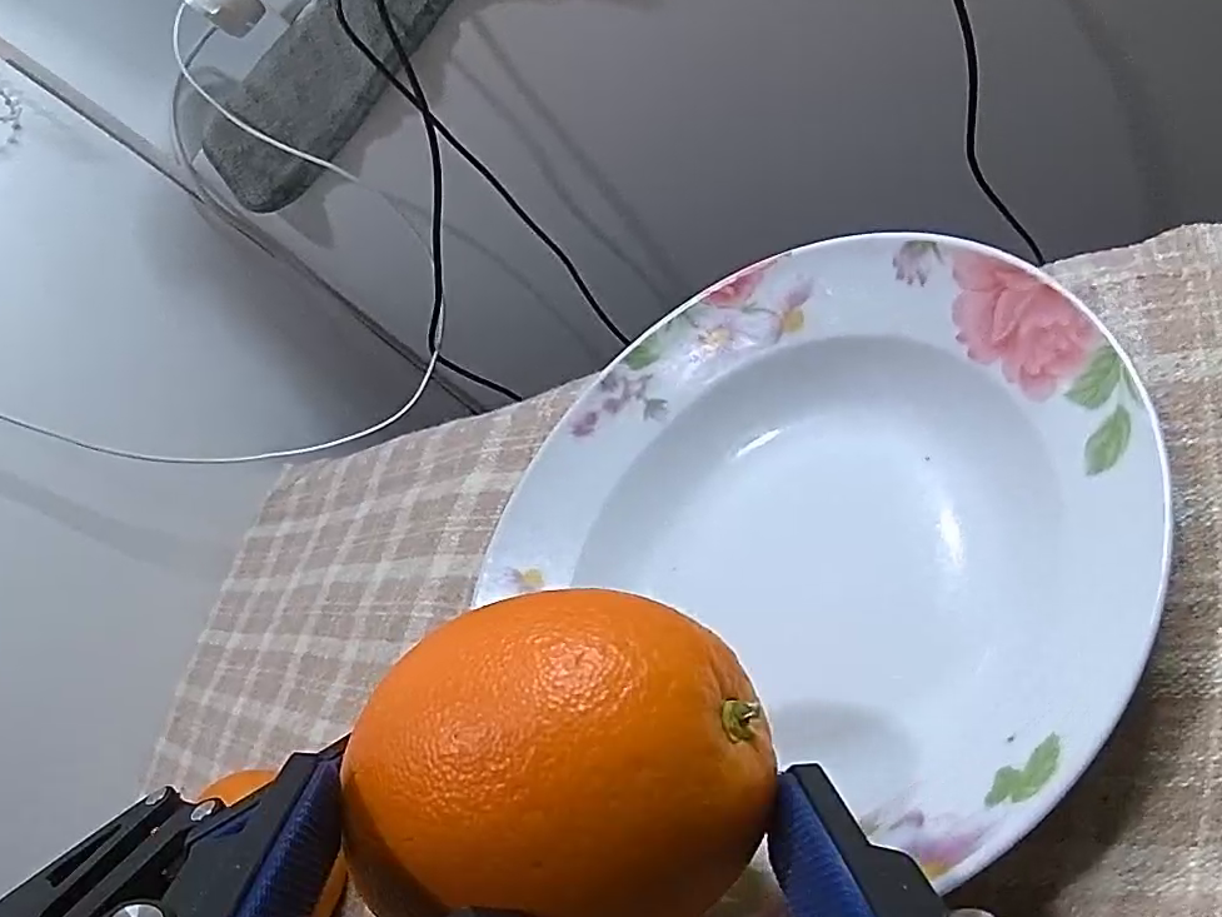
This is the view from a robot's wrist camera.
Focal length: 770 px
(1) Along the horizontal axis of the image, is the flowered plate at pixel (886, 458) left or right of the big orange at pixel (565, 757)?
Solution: right
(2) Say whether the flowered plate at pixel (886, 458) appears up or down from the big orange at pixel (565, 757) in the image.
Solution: up
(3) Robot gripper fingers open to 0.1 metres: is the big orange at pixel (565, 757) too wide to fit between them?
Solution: nope
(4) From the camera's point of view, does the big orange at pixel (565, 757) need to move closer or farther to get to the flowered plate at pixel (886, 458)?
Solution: farther
